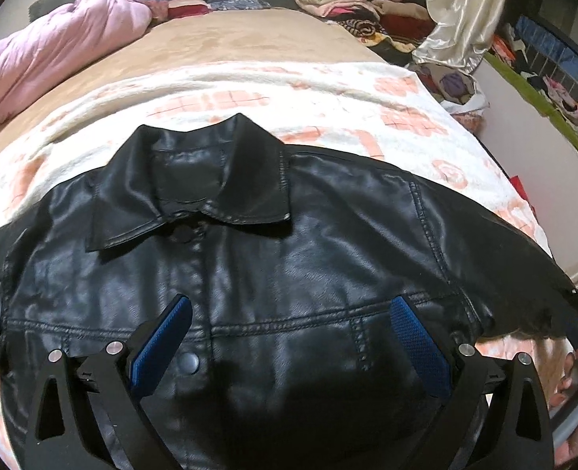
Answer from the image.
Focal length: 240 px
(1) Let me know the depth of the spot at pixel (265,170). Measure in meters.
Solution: about 0.209 meters
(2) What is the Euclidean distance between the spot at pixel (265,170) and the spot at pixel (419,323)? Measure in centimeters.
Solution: about 17.3 centimeters
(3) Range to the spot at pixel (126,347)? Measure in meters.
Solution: about 0.065 meters
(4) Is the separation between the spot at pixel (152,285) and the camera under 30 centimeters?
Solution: yep
